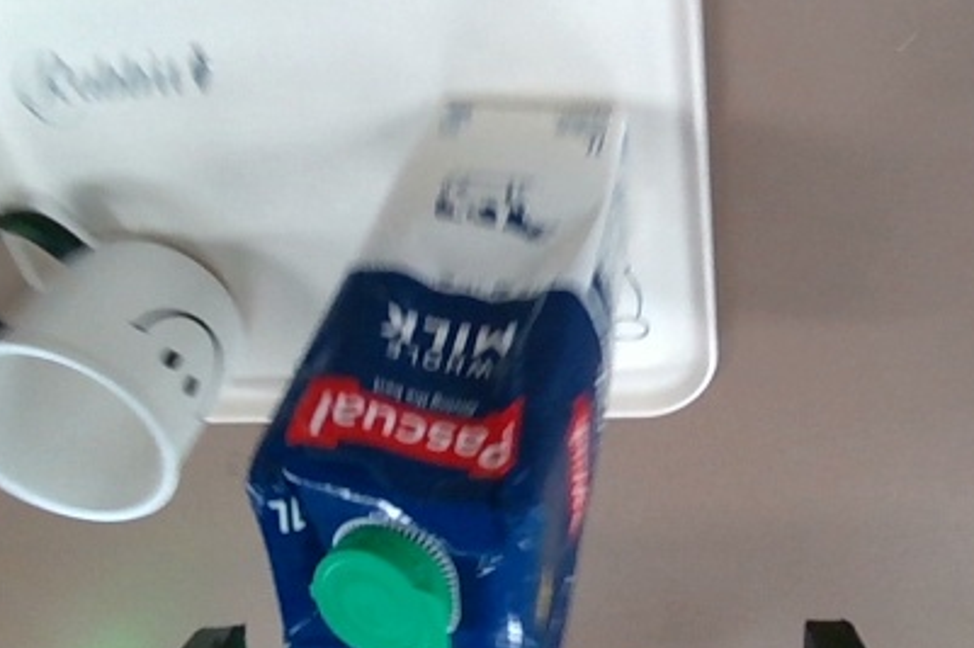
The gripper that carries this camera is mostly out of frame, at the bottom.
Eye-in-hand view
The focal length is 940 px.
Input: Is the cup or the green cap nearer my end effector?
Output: the green cap
